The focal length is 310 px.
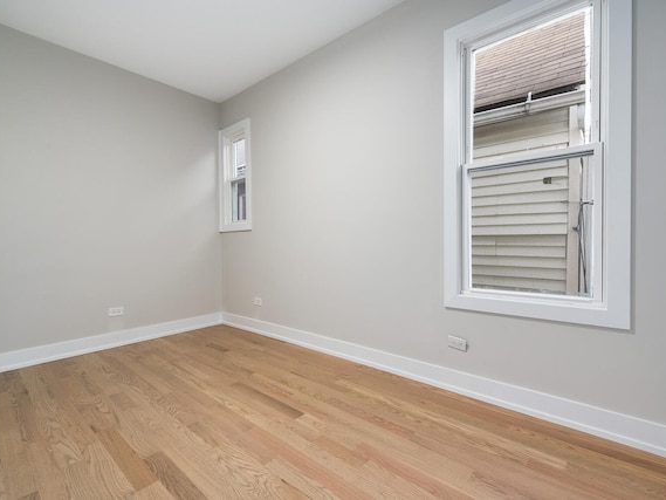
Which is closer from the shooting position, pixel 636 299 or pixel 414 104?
pixel 636 299

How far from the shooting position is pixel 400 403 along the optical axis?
1916 mm

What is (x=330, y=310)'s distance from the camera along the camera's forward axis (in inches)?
111

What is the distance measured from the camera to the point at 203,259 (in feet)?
12.8

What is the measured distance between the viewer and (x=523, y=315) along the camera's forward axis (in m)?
1.77

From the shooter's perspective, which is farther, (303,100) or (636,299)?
(303,100)

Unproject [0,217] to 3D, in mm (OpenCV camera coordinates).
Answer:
(-2652, -262, 2613)

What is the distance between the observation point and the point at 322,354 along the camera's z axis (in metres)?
2.81

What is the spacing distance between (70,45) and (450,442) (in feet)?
14.0

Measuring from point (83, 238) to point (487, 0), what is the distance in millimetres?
3756

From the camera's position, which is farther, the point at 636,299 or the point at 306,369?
the point at 306,369

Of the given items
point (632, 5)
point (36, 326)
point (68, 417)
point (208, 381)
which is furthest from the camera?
point (36, 326)

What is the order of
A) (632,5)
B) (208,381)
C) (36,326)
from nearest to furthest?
(632,5) → (208,381) → (36,326)

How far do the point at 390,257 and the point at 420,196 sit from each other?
510 mm

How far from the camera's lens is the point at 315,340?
116 inches

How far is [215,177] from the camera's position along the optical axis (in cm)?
404

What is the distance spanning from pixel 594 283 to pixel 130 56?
13.6 feet

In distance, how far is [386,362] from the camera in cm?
241

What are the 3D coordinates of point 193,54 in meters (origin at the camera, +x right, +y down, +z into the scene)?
(-1.31, -1.85, 3.01)

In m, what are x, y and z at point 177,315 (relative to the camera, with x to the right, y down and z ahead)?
(-1.77, 0.75, 3.65)

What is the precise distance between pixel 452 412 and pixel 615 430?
772 mm

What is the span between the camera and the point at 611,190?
4.92ft

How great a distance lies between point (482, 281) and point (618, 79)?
4.11 ft
